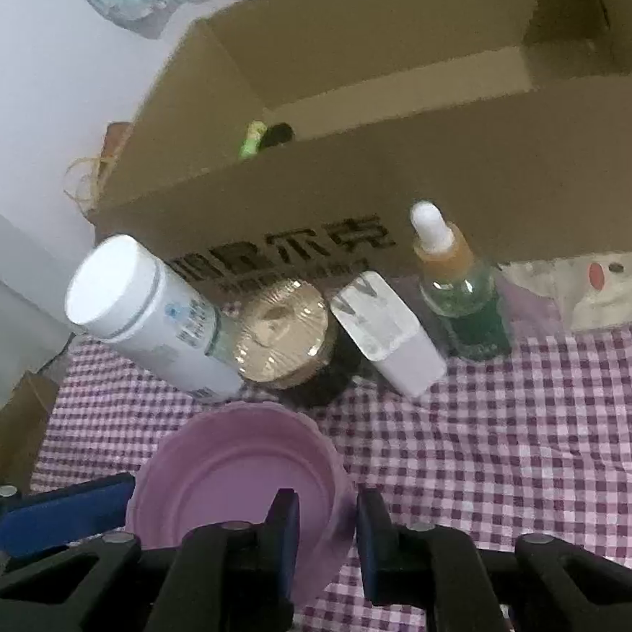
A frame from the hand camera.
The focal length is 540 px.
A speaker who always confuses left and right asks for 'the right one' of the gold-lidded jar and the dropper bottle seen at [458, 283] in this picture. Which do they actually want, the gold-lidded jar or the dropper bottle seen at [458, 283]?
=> The gold-lidded jar.
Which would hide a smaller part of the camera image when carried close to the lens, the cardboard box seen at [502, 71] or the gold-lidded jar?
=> The gold-lidded jar.
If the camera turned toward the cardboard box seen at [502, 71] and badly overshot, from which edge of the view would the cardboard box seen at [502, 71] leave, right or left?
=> Left.
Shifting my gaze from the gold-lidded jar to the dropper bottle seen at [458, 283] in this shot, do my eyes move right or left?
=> Right.
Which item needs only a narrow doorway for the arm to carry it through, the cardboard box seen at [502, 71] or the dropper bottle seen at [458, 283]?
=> The dropper bottle.
